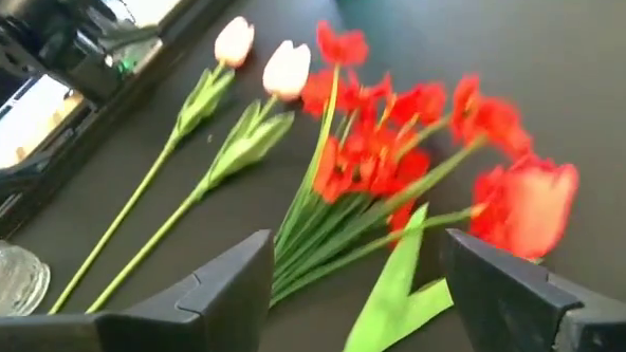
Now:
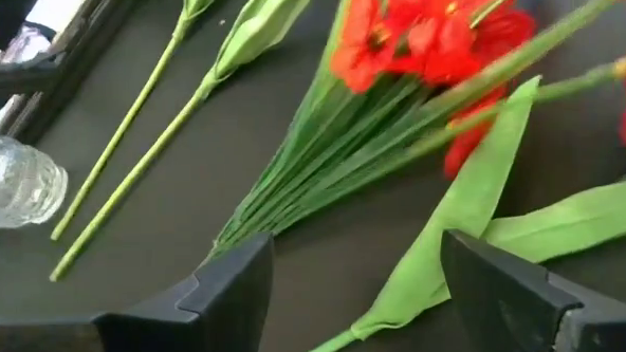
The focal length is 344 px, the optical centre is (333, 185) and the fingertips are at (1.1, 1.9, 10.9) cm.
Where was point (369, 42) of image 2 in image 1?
[336, 170]
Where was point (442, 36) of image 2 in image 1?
[378, 169]
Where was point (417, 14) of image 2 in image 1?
[365, 152]
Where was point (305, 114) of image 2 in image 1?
[294, 216]
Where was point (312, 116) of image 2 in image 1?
[298, 218]
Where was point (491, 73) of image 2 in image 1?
[407, 193]
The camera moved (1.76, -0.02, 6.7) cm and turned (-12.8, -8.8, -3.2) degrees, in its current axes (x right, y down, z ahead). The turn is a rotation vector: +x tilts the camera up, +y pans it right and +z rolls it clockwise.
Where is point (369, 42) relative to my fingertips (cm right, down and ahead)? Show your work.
In image 1: (336, 170)
Lens distortion: small
Without the rotation = (336, 170) rotated by (12.8, 8.8, 3.2) degrees = (394, 92)
Disparity in y = 92 - 42 = 50 px
Pixels from centre = 92 - 185 = -93 px
Depth = (focal length * move down - pixels from centre * move ahead) / disparity = (344 * (-0.02) - (-93) * 6.7) / 50 = (-6.88 - (-623.1)) / 50 = 616.22 / 50 = 12.3 cm
Right of the camera = (x - centre x) * depth / focal length = (369 - 333) * 12.3 / 344 = 1.3 cm
Down from the camera = (y - centre y) * depth / focal length = (42 - 185) * 12.3 / 344 = -5.1 cm
From the fingertips = (right, down, depth) - fingertips = (1.3, -5.1, 12.3) - (1.1, 1.9, 10.9) = (0.2, -7.0, 1.4) cm
Would closing now pinch that exact spot? no
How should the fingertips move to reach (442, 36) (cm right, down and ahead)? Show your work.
In image 1: (378, 169)
Lens distortion: small
Without the rotation = (378, 169) rotated by (12.8, 8.8, 3.2) degrees = (439, 92)
Disparity in y = 92 - 36 = 56 px
Pixels from centre = 92 - 185 = -93 px
Depth = (focal length * move down - pixels from centre * move ahead) / disparity = (344 * (-0.02) - (-93) * 6.7) / 56 = (-6.88 - (-623.1)) / 56 = 616.22 / 56 = 11.0 cm
Right of the camera = (x - centre x) * depth / focal length = (442 - 333) * 11.0 / 344 = 3.5 cm
Down from the camera = (y - centre y) * depth / focal length = (36 - 185) * 11.0 / 344 = -4.8 cm
From the fingertips = (right, down, depth) - fingertips = (3.5, -4.8, 11.0) - (1.1, 1.9, 10.9) = (2.4, -6.7, 0.1) cm
Would closing now pinch that exact spot? no
